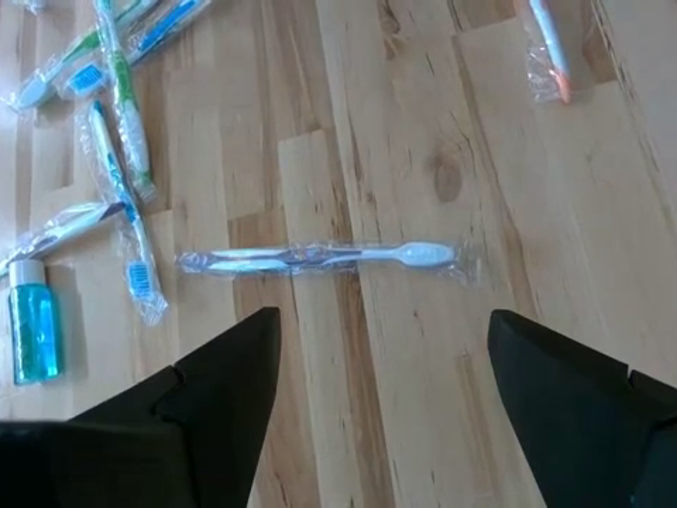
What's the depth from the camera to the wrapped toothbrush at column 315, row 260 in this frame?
0.297 m.

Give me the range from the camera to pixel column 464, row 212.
0.280 m.

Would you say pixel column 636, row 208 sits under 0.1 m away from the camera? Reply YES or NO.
NO.

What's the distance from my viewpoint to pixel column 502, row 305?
0.262 m.

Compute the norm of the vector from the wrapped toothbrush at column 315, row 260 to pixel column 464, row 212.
0.099 m.

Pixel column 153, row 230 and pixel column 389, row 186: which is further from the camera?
Pixel column 153, row 230.

